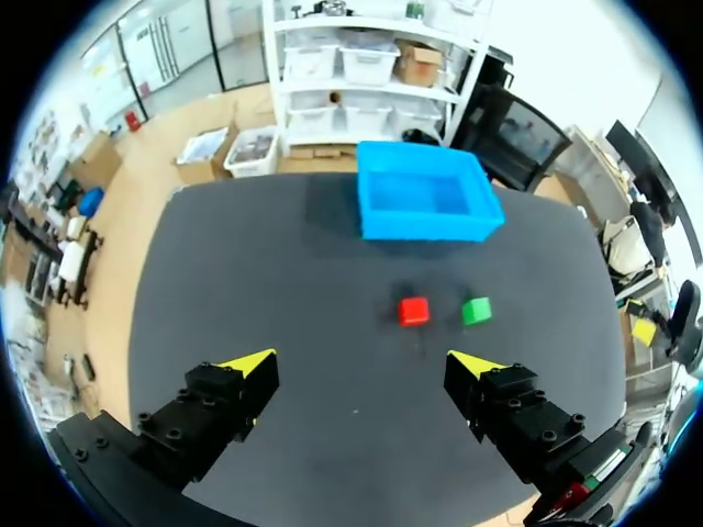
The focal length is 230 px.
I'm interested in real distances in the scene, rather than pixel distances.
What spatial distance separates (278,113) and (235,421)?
1.522 m

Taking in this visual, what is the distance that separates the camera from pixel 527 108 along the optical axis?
0.617 meters

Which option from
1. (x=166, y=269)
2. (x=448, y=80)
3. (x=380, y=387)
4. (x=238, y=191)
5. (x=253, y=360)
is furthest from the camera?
(x=448, y=80)

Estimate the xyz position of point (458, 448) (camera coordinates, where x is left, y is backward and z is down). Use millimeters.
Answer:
(-139, -235, 257)

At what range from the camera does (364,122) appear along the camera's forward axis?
4.100ft

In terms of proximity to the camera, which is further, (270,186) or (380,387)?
(270,186)

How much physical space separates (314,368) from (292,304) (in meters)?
0.089

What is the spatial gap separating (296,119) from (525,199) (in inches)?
51.67

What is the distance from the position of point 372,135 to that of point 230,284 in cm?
142.1

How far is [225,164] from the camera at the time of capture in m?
1.130

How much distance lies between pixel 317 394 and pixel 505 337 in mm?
294

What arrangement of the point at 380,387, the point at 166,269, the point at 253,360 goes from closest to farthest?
the point at 253,360 → the point at 380,387 → the point at 166,269

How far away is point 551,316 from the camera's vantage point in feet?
1.085

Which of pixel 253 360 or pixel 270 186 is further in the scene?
pixel 270 186

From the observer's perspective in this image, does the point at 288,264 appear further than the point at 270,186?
No

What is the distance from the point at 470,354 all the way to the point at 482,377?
0.273 meters

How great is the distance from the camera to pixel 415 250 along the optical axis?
35.4 cm

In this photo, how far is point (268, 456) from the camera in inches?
8.29

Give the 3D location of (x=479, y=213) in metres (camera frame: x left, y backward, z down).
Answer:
(-0.212, -0.371, -0.099)

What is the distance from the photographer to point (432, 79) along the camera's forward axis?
952mm

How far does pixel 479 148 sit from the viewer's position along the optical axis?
0.996 metres

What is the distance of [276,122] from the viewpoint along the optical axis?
1634 millimetres

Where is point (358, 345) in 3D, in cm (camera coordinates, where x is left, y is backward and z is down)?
(0.4, -28.8, 9.9)
